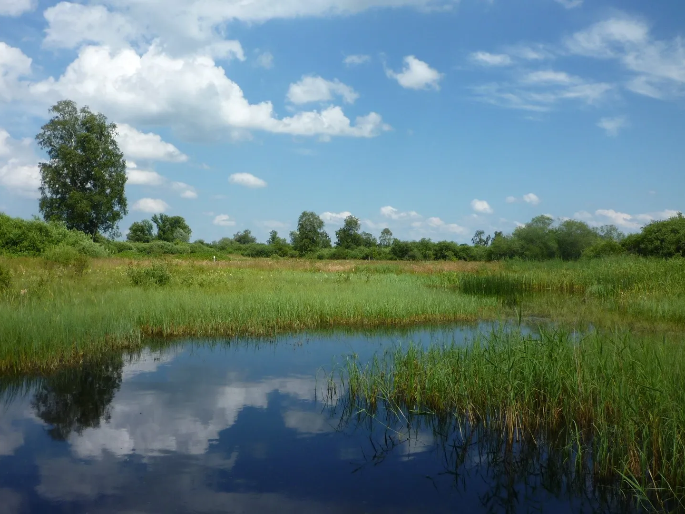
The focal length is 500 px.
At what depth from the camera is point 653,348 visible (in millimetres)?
7639

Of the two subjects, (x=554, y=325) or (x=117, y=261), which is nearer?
(x=554, y=325)

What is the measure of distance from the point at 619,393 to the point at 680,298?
11.4 meters

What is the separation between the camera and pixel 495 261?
134ft

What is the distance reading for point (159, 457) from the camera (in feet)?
18.9

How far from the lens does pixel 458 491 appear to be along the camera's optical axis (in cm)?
530

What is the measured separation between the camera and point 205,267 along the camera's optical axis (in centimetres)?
2566

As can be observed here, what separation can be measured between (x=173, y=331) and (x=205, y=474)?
7.55m

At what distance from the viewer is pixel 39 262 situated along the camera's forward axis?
57.3 ft

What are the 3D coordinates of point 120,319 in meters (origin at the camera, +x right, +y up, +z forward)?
(-5.29, -1.48, 11.51)

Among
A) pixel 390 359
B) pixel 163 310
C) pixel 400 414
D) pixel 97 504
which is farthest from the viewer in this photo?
pixel 163 310

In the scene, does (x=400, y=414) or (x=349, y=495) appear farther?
(x=400, y=414)

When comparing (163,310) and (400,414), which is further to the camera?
(163,310)

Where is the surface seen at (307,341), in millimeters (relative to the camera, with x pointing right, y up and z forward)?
(-873, -2065, 12244)

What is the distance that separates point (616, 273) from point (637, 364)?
15962 mm

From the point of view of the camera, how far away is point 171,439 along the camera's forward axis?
248 inches

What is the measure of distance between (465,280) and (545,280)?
386 centimetres

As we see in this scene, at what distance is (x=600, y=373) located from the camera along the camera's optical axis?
6.64 metres

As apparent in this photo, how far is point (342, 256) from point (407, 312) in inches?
1592

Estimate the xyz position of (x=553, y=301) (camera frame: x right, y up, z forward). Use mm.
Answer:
(7563, -1591, 18886)

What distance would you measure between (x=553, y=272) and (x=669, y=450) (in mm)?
20163

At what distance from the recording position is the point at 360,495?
16.7 feet

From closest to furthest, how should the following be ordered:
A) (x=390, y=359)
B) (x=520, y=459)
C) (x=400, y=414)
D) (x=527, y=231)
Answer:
(x=520, y=459)
(x=400, y=414)
(x=390, y=359)
(x=527, y=231)
